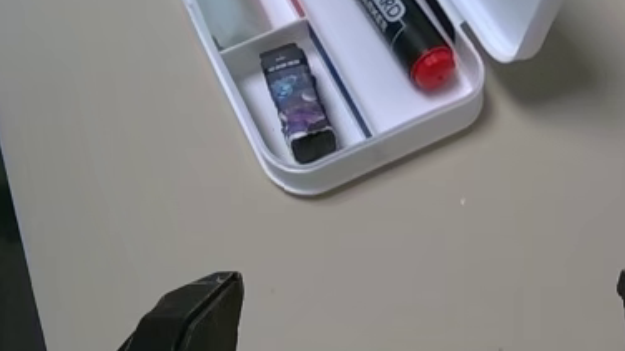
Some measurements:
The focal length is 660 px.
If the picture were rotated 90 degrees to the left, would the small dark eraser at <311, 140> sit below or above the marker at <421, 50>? below
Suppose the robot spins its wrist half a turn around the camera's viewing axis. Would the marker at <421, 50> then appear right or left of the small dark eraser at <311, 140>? left
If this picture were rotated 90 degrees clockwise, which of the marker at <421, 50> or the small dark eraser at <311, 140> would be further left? the small dark eraser
